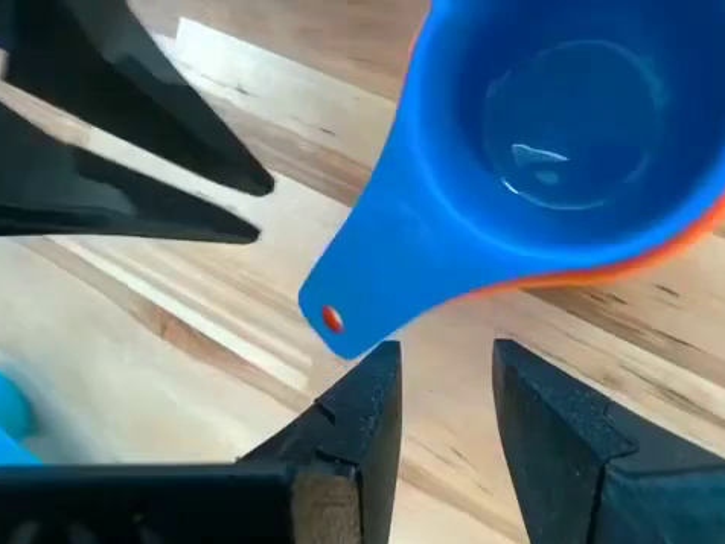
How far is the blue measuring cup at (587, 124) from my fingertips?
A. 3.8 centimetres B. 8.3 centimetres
B. 8.3 centimetres

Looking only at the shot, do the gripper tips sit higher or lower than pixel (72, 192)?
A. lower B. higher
A. lower

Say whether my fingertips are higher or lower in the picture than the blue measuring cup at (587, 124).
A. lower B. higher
A. lower

